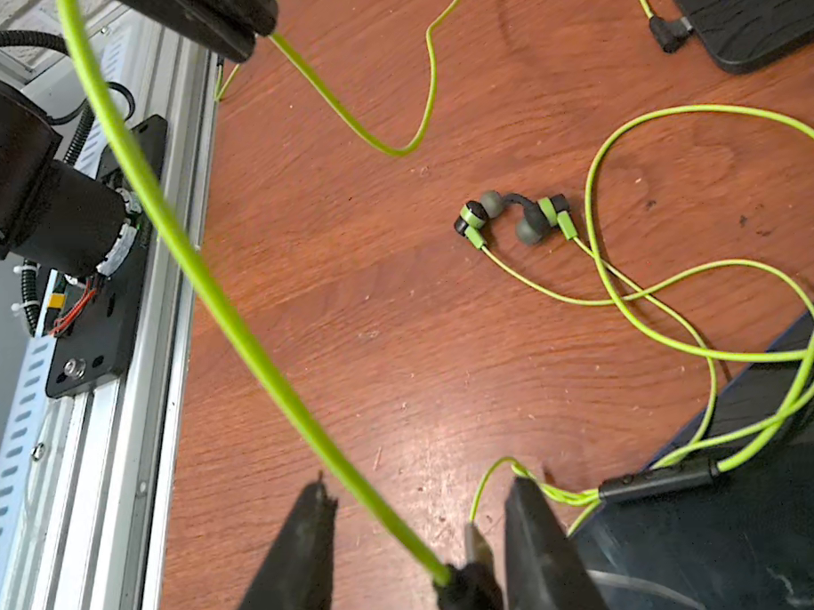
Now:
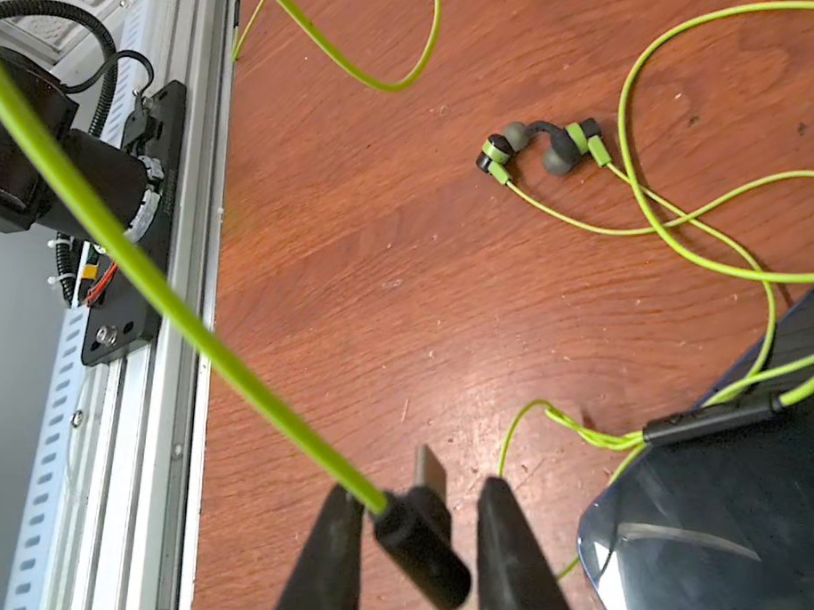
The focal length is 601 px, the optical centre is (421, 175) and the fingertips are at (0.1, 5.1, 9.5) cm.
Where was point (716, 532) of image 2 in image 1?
[661, 582]
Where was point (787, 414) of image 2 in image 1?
[723, 479]
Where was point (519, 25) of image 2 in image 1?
[497, 98]
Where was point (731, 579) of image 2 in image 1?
out of view
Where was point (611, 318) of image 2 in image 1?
[572, 381]
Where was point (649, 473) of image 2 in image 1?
[603, 527]
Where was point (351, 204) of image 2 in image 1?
[331, 254]
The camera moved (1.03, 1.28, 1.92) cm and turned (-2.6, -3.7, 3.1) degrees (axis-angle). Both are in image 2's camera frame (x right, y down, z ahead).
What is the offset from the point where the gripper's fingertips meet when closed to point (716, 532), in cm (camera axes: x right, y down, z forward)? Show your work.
Same point in image 1: (661, 582)
Lens distortion: small, but non-square pixels can throw off triangulation
Estimated depth ≈ 15.5 cm
Right of the camera ≈ 7.6 cm
Down from the camera ≈ 8.6 cm
Offset = (right, down, depth) − fingertips = (7.6, 8.6, 15.5) − (0.1, 5.1, 9.5) = (7.5, 3.5, 6.0) cm
Between the fingers? no
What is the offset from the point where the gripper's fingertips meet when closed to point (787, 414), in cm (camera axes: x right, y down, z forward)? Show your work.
Same point in image 1: (723, 479)
Lens distortion: small, but non-square pixels can throw off triangulation
Estimated depth ≈ 15.5 cm
Right of the camera ≈ 9.5 cm
Down from the camera ≈ 5.8 cm
Offset = (right, down, depth) − fingertips = (9.5, 5.8, 15.5) − (0.1, 5.1, 9.5) = (9.4, 0.7, 6.0) cm
Between the fingers? no
